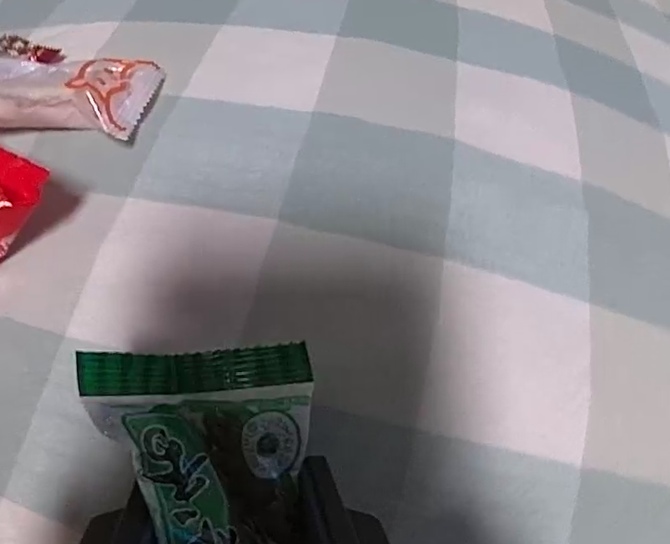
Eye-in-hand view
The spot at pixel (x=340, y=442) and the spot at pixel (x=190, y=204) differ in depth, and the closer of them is the spot at pixel (x=340, y=442).
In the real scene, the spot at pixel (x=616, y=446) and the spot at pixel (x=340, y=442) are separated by 3.4 inches, point to point.
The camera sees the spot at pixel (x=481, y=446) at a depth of 5.1 inches.
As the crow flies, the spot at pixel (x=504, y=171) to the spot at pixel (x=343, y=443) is 4.5 inches.
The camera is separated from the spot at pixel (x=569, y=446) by 5.2 inches.
